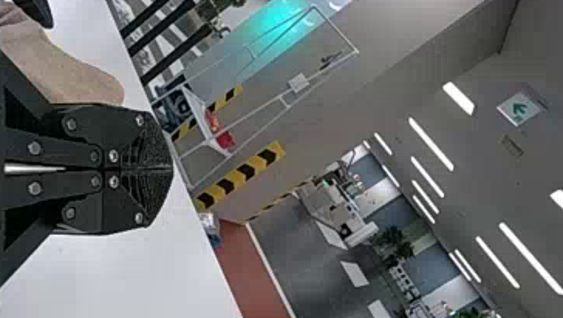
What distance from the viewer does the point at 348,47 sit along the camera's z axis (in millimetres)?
2427

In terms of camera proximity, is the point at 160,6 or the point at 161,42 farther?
the point at 161,42

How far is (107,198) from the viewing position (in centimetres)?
17.3

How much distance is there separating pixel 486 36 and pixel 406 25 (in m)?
0.724

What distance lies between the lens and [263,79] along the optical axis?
2.632m

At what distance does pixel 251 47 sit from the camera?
2819 millimetres

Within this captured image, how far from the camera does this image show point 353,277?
6925 mm

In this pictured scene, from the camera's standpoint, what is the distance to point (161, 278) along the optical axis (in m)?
0.453

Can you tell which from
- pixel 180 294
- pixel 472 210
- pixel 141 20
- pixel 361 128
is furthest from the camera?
pixel 472 210

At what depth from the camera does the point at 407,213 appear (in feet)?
43.930

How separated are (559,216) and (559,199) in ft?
1.568

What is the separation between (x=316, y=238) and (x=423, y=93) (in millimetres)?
3981

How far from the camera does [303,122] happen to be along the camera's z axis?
2380mm

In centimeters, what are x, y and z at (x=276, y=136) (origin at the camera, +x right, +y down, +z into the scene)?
(-3.9, -16.1, 243.0)

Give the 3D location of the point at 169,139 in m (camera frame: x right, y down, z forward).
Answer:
(-0.913, -0.157, 2.745)

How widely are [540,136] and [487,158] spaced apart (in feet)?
4.765

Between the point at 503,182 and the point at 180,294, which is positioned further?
the point at 503,182

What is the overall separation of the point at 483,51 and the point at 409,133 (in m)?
4.703

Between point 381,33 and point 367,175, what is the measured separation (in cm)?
1147.9

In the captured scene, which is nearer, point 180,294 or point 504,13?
point 180,294

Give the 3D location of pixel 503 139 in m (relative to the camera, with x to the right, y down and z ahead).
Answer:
(2.493, -0.218, 3.724)

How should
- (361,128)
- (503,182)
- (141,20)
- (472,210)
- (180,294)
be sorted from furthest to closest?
(472,210) > (503,182) > (361,128) > (141,20) > (180,294)

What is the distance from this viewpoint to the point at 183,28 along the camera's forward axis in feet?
20.851
